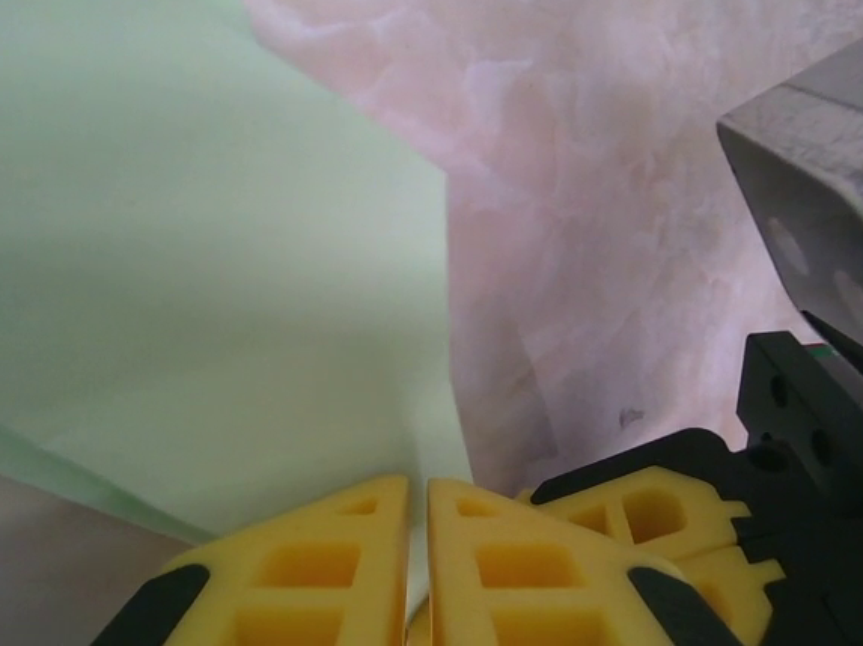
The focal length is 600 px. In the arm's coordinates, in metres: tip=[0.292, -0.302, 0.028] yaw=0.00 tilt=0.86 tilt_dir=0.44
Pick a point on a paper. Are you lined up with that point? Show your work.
Paper: at (199, 270)
Where the gripper would land if it went straight down: (371, 482)
Gap right in the image ≈ -0.028 m
Gap up in the image ≈ 0.038 m
Image right, in the arm's axes = (cos(yaw), sin(yaw)) = (cos(0.00), sin(0.00)) = (1.000, 0.000)
Image up, in the arm's axes = (-sin(yaw), cos(yaw)) = (0.000, 1.000)
Move = gap right × image right + gap up × image up = -0.028 × (1.000, 0.000) + 0.038 × (0.000, 1.000) = (-0.028, 0.038) m
Target = tip + move = (0.292, -0.302) + (-0.028, 0.038) = (0.264, -0.264) m
Length of the move = √((-0.028)² + 0.038²) = 0.047 m
Lined up (within 0.02 m)? 0.047 ≥ 0.02, so no
